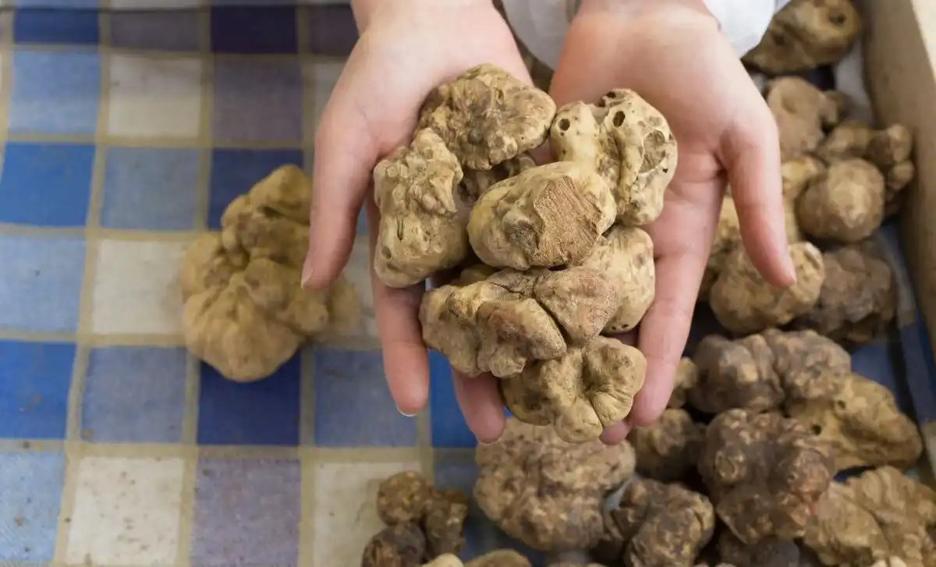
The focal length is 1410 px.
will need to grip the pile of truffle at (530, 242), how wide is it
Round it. Approximately 10 cm.
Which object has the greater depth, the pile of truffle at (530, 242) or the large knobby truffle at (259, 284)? The large knobby truffle.
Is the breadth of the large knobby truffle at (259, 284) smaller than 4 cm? No.
